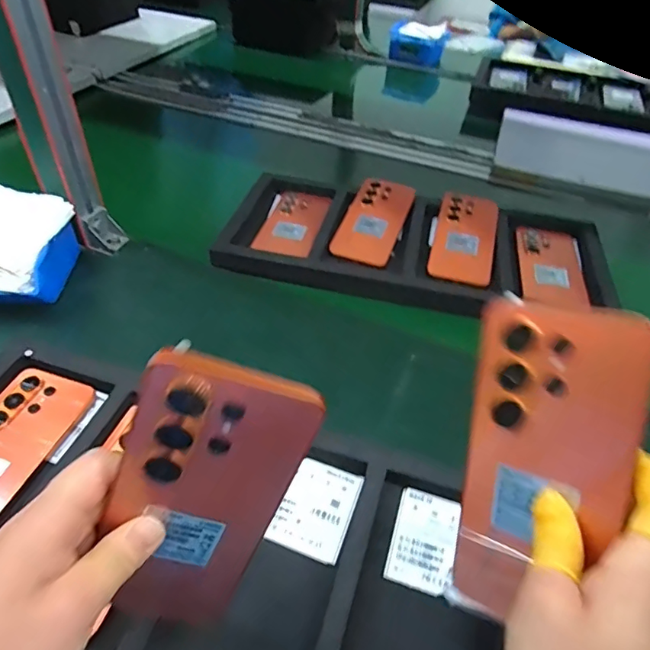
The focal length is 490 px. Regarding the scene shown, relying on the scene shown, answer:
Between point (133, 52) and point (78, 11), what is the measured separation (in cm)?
16.5

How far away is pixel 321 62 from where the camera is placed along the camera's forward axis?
4.324 feet

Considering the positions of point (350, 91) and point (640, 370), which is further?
point (350, 91)

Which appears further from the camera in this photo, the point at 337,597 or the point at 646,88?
the point at 646,88

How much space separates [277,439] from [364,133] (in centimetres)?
83.0

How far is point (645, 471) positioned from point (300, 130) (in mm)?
846

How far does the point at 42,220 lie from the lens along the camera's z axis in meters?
0.529

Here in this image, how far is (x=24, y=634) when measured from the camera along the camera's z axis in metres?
0.192

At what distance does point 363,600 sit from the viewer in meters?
0.353

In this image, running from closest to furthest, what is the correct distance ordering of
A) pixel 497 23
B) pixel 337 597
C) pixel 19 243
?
pixel 337 597 < pixel 19 243 < pixel 497 23

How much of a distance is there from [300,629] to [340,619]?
29 mm

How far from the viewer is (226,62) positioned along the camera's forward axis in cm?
142.0

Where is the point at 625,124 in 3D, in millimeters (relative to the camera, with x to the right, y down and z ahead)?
(625, -416, 1027)

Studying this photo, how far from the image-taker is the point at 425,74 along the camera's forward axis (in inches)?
51.10

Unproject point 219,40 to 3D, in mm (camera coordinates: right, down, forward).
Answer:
(-299, -805, 1400)

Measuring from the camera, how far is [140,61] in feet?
3.926

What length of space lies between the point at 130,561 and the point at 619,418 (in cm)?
23.5

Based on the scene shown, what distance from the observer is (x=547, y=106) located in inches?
42.16

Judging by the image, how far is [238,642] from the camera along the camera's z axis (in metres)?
0.340

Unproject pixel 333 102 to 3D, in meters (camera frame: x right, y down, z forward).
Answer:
(0.022, -0.612, 1.360)

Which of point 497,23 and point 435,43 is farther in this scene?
point 497,23

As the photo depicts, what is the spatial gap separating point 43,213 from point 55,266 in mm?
58

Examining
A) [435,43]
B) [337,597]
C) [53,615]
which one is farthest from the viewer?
[435,43]
